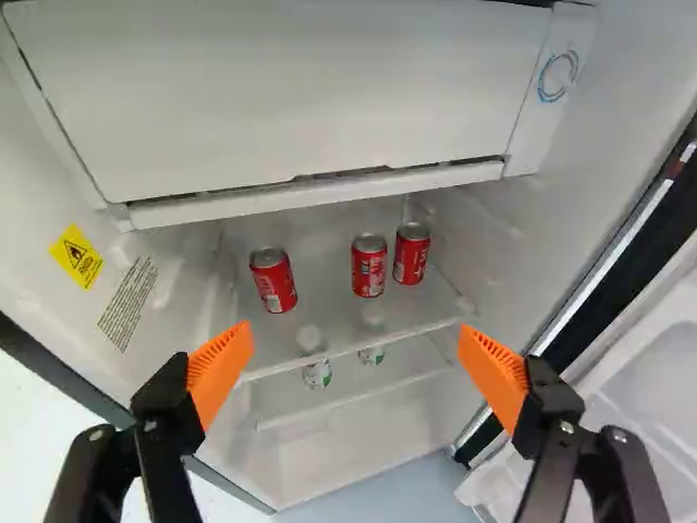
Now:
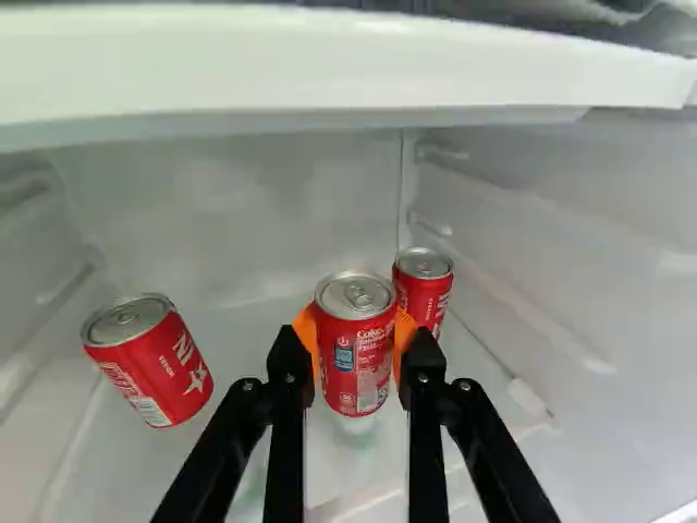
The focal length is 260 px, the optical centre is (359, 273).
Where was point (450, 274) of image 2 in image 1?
[428, 238]
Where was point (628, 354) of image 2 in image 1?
[503, 275]
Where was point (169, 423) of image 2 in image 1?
[280, 310]
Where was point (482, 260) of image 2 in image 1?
[449, 230]
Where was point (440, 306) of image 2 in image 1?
[422, 256]
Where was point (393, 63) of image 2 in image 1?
[393, 186]
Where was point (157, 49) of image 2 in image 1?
[348, 191]
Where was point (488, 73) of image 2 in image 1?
[418, 184]
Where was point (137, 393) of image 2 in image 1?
[271, 292]
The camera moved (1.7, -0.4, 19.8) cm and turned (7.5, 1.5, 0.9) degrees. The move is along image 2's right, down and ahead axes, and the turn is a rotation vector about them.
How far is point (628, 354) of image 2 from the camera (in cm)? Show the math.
Same point in image 1: (503, 275)
Lens distortion: too large to triangulate
Estimated depth ≈ 16.1 cm
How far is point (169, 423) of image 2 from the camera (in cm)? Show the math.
Same point in image 1: (280, 310)
Lens distortion: small
With the camera's turn undone = (280, 310) rotated by (-7.5, -1.5, -0.9) degrees = (271, 347)
Parallax in x = 271 − 169 = 102 px
Pixels from centre = 271 − 359 = -88 px
Depth = (focal length × move right − pixels from centre × move ahead) ÷ parallax = (260 × 1.7 − (-88) × 19.8) ÷ 102 = (442 − (-1742.4)) ÷ 102 = 2184.4 ÷ 102 = 21.4 cm
